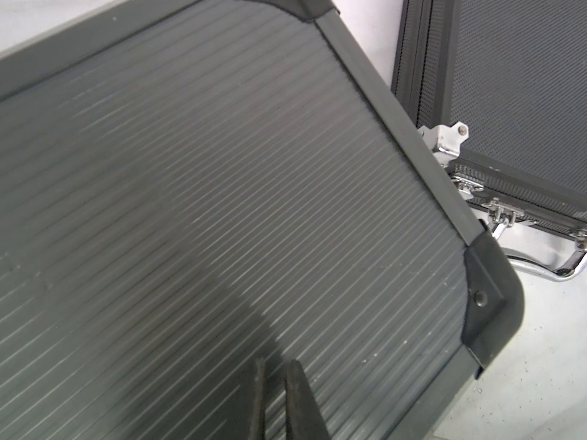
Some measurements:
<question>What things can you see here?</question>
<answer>A ridged grey panel with black corner guards, a dark textured case part with metal latches and a handle, a white surface, and gripper tips.</answer>
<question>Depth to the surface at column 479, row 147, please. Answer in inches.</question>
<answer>7.1</answer>
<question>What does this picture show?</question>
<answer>It shows a close view of a ridged, dark grey case-like object on a white surface, with a second dark piece and its metal fittings beside it.</answer>
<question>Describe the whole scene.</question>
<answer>A dark grey panel with fine parallel ridges, a plain frame and black corner guards fills most of the view, lying at an angle over a white surface. At the upper right is another dark, textured case-like piece with shiny metal latches and a handle. The dark tips of a gripper poke in at the bottom edge.</answer>
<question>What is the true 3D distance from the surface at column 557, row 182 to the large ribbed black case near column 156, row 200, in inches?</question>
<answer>9.4</answer>
